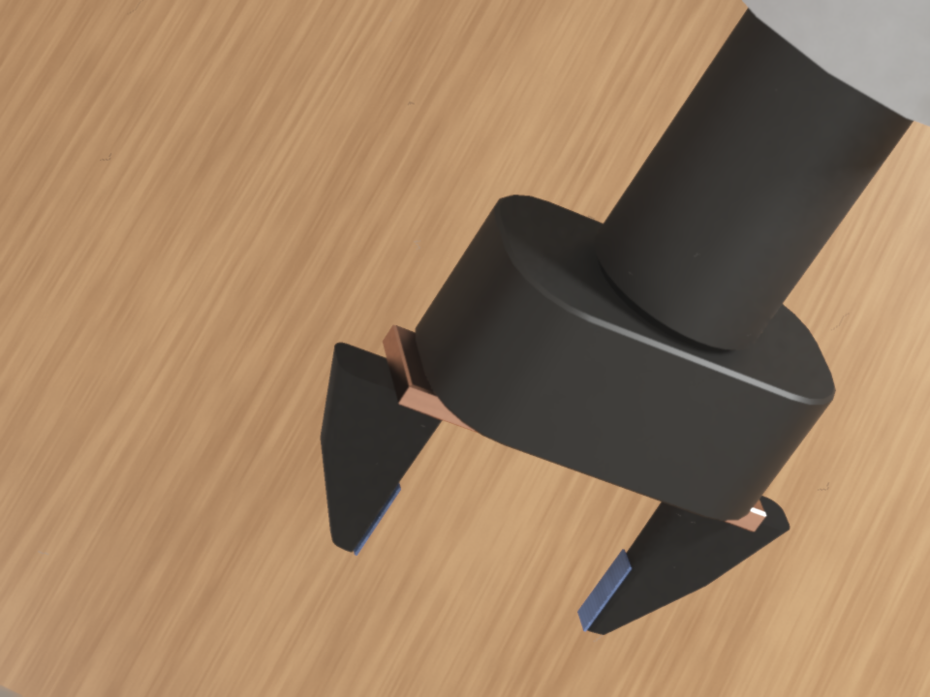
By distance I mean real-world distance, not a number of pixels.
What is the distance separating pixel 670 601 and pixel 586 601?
21mm

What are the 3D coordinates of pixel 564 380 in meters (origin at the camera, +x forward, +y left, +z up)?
(0.631, -0.022, -0.007)

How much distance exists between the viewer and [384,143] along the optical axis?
0.907 meters

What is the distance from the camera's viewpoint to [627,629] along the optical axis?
0.849 meters

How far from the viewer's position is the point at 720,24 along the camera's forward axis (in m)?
0.922

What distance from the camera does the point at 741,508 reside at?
665 millimetres

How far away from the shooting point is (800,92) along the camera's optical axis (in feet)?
1.986

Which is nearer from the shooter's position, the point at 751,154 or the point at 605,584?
the point at 751,154

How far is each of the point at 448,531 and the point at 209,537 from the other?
0.071m

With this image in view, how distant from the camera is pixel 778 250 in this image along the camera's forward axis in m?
0.624

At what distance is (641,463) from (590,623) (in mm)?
68

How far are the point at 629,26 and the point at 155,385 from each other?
0.624 ft

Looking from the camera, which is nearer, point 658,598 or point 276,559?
point 658,598

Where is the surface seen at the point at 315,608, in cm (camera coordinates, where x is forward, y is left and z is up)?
(85.2, 4.4, -7.7)

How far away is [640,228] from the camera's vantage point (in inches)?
24.84

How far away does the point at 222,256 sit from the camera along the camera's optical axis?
89.4 centimetres

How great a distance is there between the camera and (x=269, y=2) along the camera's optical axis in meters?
0.926

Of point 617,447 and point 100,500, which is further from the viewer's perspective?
point 100,500

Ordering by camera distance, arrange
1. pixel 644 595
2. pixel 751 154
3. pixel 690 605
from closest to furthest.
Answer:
pixel 751 154 → pixel 644 595 → pixel 690 605

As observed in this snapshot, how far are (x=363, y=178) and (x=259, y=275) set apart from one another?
4.6 centimetres

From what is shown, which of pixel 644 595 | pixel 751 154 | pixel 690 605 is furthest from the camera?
pixel 690 605

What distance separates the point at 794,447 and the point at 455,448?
0.223 m

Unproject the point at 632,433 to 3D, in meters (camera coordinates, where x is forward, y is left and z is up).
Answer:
(0.643, -0.037, -0.019)
